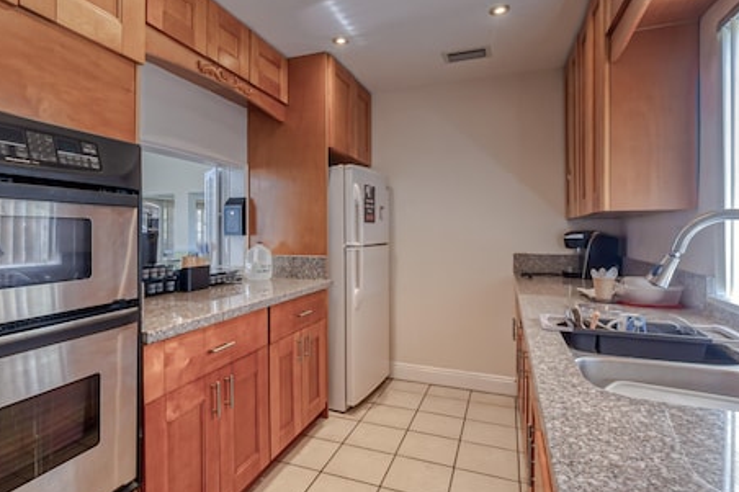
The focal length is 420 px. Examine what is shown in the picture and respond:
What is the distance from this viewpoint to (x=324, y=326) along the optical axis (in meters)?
2.68

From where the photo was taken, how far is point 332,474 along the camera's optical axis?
2.13 meters

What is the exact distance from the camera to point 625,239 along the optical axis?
3.07m

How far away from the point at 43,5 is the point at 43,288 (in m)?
0.69

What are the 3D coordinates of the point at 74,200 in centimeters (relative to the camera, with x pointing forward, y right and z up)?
(100, -75, 12)

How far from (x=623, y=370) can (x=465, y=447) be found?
4.66ft

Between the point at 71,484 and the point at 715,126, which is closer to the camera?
the point at 71,484

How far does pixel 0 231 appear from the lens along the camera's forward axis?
0.85 metres

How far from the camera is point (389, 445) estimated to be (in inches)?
96.5

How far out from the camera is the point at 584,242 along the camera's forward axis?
300 centimetres

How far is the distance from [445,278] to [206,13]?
7.94ft

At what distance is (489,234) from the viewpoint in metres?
3.32

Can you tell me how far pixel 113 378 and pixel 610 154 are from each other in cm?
206

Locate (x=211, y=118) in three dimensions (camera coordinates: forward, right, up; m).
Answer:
(2.44, -0.96, 0.77)

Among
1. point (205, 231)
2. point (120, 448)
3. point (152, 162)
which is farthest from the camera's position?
point (205, 231)

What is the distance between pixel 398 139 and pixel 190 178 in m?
1.73

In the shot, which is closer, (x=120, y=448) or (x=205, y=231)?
(x=120, y=448)

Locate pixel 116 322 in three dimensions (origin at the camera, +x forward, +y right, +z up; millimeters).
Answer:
(1125, -711, -215)

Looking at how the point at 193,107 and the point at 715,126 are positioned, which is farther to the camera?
the point at 193,107

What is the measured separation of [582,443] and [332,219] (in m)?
2.19

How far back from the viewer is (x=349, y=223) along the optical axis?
2.75 m

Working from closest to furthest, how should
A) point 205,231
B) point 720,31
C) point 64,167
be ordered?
1. point 64,167
2. point 720,31
3. point 205,231

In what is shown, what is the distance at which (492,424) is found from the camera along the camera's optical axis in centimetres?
277
